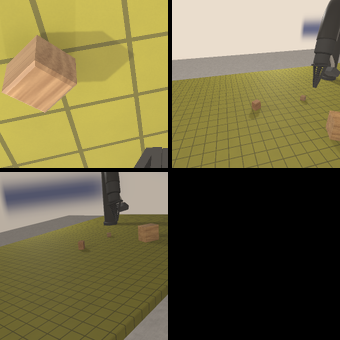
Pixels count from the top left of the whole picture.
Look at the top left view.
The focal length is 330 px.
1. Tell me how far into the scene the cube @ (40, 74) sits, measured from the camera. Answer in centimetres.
Approximately 13.5 centimetres.
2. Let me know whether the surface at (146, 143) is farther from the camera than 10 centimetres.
yep
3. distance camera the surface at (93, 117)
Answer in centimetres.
The camera is 18.2 centimetres from the surface at (93, 117).
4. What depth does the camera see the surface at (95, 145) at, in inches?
It's 7.8 inches away.
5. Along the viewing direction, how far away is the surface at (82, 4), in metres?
Around 0.138 metres.
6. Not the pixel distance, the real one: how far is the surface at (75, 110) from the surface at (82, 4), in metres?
My estimate is 0.061 metres.
